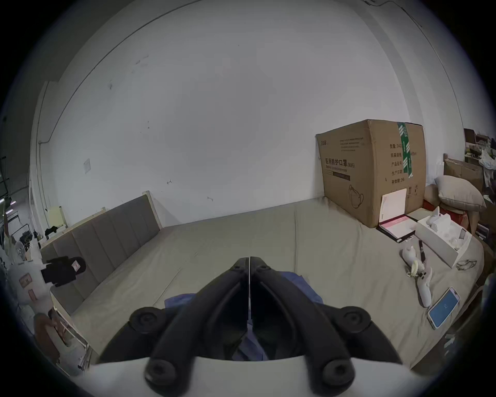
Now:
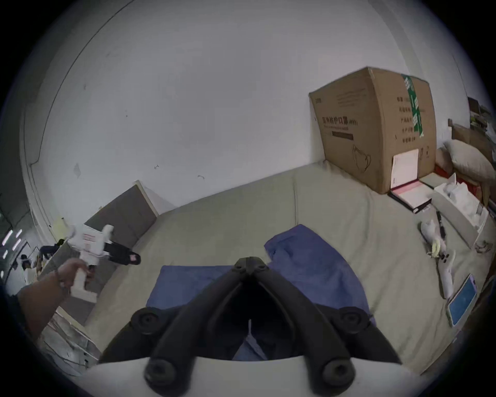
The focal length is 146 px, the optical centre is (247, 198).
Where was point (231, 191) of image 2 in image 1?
[236, 216]
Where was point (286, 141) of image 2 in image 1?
[291, 177]
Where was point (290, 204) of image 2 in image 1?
[291, 232]
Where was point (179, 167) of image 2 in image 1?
[190, 186]
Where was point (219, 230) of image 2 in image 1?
[225, 248]
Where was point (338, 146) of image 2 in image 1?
[337, 185]
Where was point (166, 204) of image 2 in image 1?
[171, 218]
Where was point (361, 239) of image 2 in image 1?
[349, 263]
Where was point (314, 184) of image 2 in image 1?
[313, 217]
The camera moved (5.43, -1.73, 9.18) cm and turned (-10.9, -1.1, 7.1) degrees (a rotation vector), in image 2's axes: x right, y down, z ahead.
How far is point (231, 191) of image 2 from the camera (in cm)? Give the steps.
Match in image 1: (236, 216)
Lens distortion: small
Corrected for the turn = (236, 216) rotated by (10.9, 1.1, -7.1) degrees = (239, 189)
Disparity in x = 239 - 231 = 8 px, too small to triangulate
Depth by eye: about 101.8 cm
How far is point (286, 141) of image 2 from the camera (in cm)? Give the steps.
Match in image 1: (291, 177)
Lens distortion: small
Corrected for the turn = (291, 177) rotated by (10.9, 1.1, -7.1) degrees = (292, 141)
Disparity in x = 292 - 286 = 6 px, too small to triangulate
Depth by eye: about 93.4 cm
